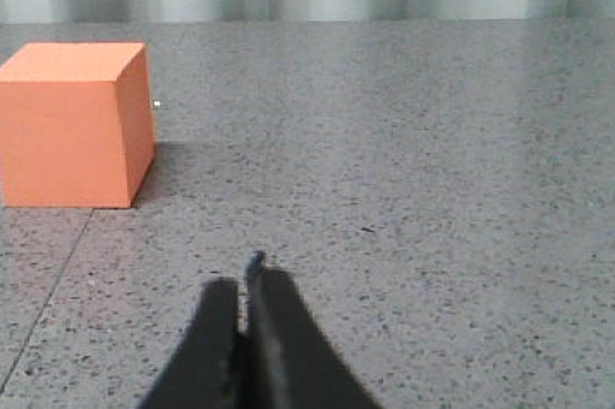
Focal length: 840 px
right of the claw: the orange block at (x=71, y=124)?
no
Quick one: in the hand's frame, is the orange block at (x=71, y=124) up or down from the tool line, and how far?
down: 6.9 cm
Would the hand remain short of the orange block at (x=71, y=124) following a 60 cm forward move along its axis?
no
